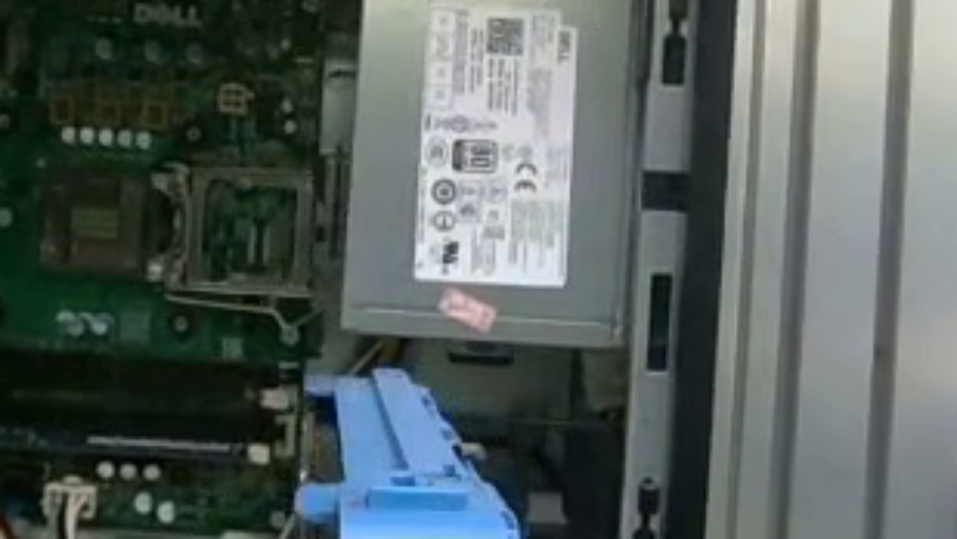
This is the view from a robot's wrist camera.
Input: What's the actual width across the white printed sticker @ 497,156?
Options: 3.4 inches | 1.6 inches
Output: 1.6 inches
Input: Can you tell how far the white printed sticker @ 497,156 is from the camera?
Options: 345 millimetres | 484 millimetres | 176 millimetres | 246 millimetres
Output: 345 millimetres
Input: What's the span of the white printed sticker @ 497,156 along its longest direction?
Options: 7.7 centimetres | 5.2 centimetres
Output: 7.7 centimetres
